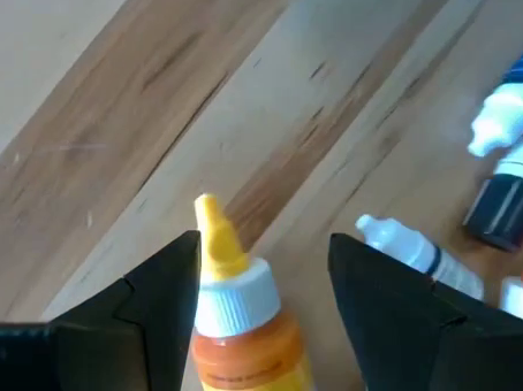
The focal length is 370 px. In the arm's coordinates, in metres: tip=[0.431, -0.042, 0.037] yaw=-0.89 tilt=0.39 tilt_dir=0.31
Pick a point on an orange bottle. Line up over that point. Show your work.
Orange bottle: pixel (237, 321)
Going straight down, the gripper lands at: (255, 240)
Error right in the picture ~ -0.010 m
Error up in the picture ~ -0.022 m
Picture right, in the arm's axes = (cos(yaw), sin(yaw)) = (cos(-0.89), sin(-0.89)) = (0.629, -0.777)
Picture up, in the arm's axes = (-sin(yaw), cos(yaw)) = (0.777, 0.629)
Move = error right * picture right + error up * picture up = -0.010 * (0.629, -0.777) + (-0.022) * (0.777, 0.629) = (-0.023, -0.006) m
Target = tip + move = (0.431, -0.042) + (-0.023, -0.006) = (0.408, -0.048) m
Distance to move = sqrt((-0.023)**2 + (-0.006)**2) = 0.024 m
Lined up already (within 0.02 m)? 0.024 >= 0.02, so no
